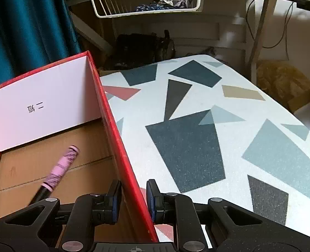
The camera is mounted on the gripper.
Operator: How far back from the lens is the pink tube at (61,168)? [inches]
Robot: 9.1 inches
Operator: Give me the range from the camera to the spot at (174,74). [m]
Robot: 0.484 meters
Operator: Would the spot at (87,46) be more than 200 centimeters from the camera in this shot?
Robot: no
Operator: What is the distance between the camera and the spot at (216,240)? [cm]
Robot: 7.1 centimeters
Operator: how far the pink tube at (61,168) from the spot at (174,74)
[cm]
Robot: 34.7 centimeters
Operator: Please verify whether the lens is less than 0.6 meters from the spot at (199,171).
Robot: yes
